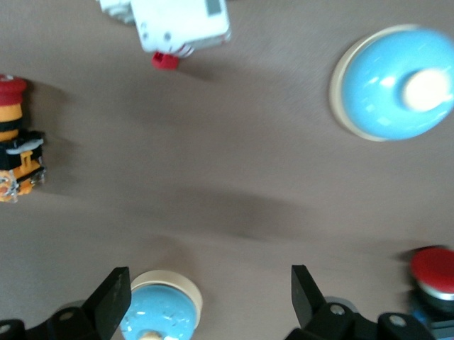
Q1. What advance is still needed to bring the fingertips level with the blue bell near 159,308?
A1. The along-axis distance from the fingertips to the blue bell near 159,308 works out to 2.9 cm.

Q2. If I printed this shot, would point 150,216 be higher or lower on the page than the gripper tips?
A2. Point 150,216 is higher in the shot.

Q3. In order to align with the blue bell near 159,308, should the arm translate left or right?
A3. Measured against the claw, the blue bell near 159,308 lies left.

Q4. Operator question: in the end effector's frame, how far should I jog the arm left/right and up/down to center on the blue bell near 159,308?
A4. Aligning the claw with the blue bell near 159,308 in the gripper's frame takes 3.9 cm to the left and 4.3 cm down.

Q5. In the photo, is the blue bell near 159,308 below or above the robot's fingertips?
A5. The blue bell near 159,308 appears below the robot's fingertips in the photo.

